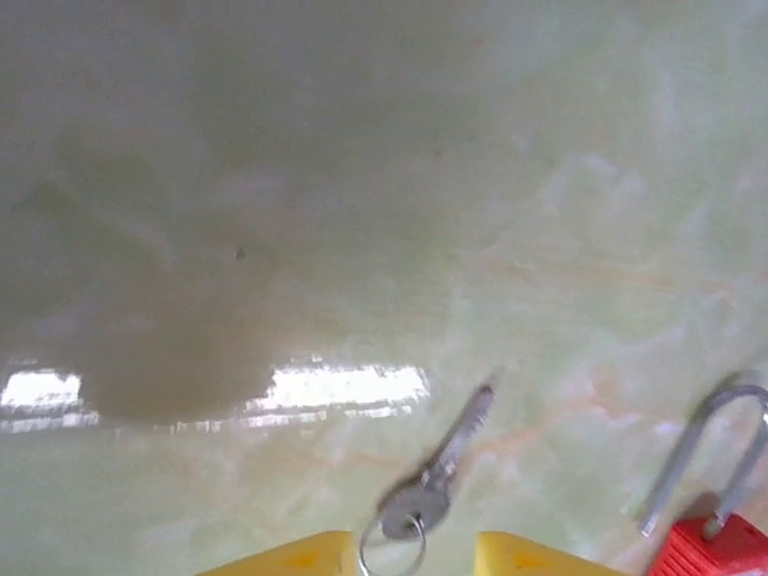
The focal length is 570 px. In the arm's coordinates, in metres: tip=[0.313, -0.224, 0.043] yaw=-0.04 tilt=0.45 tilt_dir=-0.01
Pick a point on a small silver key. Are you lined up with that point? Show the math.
Small silver key: at (439, 475)
Going straight down, the gripper lands at: (352, 426)
Error right in the image ≈ 0.021 m
Error up in the image ≈ -0.021 m
Image right, in the arm's axes = (cos(yaw), sin(yaw)) = (cos(-0.04), sin(-0.04)) = (0.999, -0.040)
Image up, in the arm's axes = (-sin(yaw), cos(yaw)) = (0.040, 0.999)
Move = error right × image right + error up × image up = 0.021 × (0.999, -0.040) + (-0.021) × (0.040, 0.999) = (0.020, -0.022) m
Target = tip + move = (0.313, -0.224) + (0.020, -0.022) = (0.333, -0.246) m
Distance to move = √(0.020² + (-0.022)²) = 0.030 m
Lined up (within 0.02 m)? 0.030 ≥ 0.02, so no
